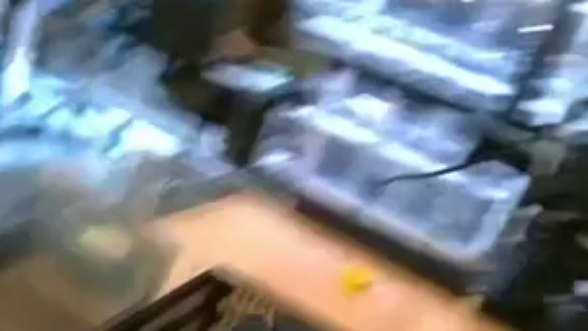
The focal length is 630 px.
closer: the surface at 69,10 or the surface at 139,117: surface at 69,10
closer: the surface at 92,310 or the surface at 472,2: surface at 92,310
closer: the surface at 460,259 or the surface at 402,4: surface at 460,259
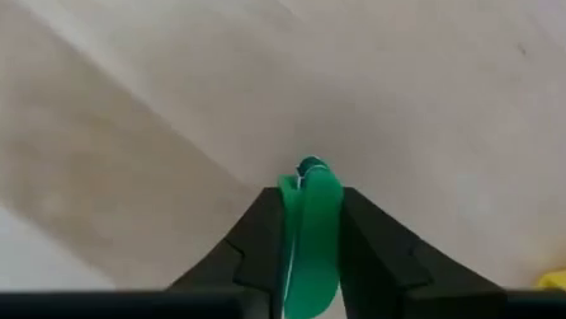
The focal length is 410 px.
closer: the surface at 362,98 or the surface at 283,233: surface at 283,233
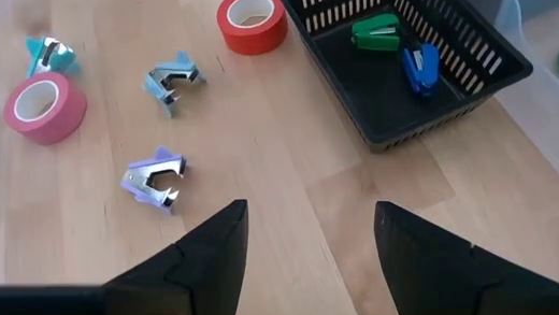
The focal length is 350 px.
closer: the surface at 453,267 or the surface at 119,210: surface at 453,267
